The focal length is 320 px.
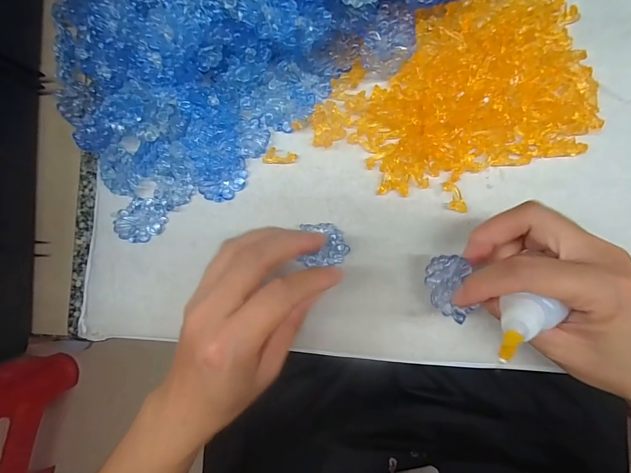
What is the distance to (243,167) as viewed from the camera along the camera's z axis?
234 mm

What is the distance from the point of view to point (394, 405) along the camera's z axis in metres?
0.30

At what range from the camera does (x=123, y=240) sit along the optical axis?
0.781 feet

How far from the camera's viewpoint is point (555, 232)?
0.517ft

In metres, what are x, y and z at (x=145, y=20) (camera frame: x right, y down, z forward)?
(-0.114, -0.145, 0.219)

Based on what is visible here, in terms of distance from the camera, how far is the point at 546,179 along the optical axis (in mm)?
212

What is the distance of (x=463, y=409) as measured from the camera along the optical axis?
0.29 m

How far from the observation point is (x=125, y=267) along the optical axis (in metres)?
0.24

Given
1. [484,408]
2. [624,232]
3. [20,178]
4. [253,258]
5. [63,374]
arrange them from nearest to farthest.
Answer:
1. [253,258]
2. [624,232]
3. [20,178]
4. [484,408]
5. [63,374]

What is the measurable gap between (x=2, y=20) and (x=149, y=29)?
10.4 centimetres

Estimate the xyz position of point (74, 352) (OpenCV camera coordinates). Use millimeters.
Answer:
(-749, 360, 1010)

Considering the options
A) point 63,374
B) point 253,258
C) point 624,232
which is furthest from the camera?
point 63,374

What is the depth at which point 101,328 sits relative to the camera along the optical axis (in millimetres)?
238

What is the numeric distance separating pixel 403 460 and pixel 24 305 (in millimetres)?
298

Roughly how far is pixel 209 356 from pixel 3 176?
0.20 meters

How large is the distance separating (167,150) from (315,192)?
0.354ft

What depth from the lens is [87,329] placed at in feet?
0.77

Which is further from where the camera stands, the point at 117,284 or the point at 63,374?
the point at 63,374

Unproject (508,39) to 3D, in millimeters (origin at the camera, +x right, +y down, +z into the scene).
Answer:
(119, -122, 201)

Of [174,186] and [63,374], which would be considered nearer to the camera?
[174,186]

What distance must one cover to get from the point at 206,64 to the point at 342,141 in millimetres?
103

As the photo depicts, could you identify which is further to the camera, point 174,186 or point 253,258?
point 174,186

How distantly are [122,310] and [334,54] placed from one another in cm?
23.8
